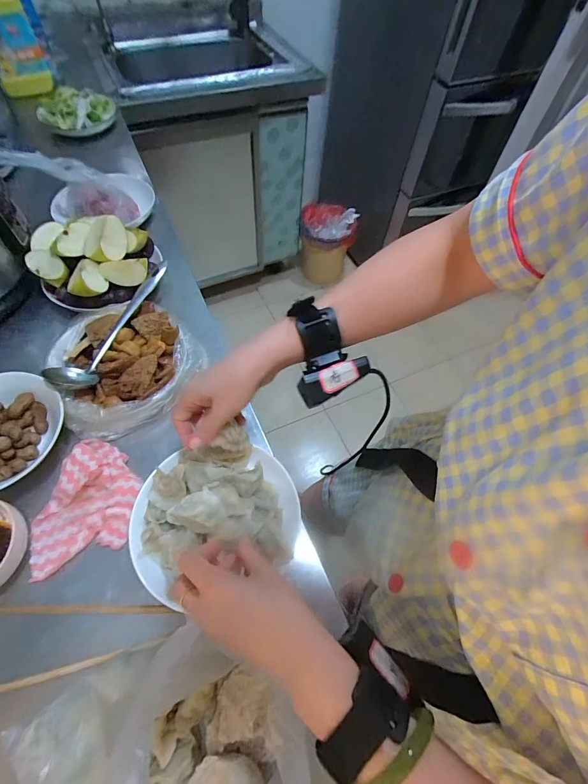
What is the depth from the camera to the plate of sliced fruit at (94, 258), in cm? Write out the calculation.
Edges: (25, 261), (162, 261)
Actual span across the view ~ 20.8 cm
Span in the image = 162 - 25 = 137 px
Focal length ~ 360 px
Depth = focal length * actual span / span in the image = 360 * 20.8 / 137 = 54.7 cm
